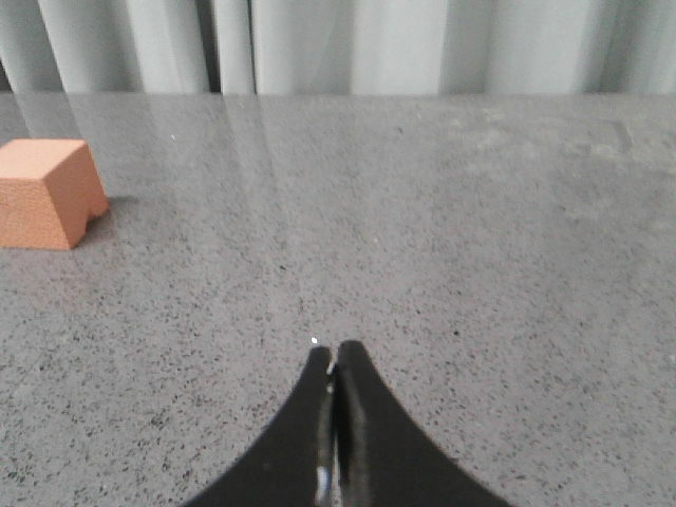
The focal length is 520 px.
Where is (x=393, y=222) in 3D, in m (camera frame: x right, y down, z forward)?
(0.046, -0.015, 0.407)

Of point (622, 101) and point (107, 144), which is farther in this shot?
point (622, 101)

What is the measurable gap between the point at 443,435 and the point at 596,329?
0.401 feet

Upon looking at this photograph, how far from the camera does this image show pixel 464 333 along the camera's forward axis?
0.995 feet

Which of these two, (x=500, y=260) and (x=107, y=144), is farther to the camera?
(x=107, y=144)

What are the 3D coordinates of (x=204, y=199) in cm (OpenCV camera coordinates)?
(-11.1, -3.6, 44.5)

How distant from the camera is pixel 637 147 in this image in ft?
1.675

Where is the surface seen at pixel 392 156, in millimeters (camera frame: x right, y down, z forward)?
(56, -82, 506)

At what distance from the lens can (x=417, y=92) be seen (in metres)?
0.652

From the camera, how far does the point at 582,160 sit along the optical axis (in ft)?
1.605

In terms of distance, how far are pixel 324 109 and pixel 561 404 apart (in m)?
0.446

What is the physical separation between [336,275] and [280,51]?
0.386 meters

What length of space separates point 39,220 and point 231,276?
14.4cm

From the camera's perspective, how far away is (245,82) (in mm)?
662

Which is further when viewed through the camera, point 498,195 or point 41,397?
point 498,195

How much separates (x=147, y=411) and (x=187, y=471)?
4.4 cm

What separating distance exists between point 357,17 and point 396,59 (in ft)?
0.221

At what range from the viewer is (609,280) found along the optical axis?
0.340 meters

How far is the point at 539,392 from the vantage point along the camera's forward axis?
0.267m

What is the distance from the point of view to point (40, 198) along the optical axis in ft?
1.181

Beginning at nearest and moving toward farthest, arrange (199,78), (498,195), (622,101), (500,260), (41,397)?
(41,397), (500,260), (498,195), (622,101), (199,78)

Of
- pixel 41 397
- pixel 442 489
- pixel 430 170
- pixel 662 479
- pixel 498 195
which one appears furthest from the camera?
pixel 430 170

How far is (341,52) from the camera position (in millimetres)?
645
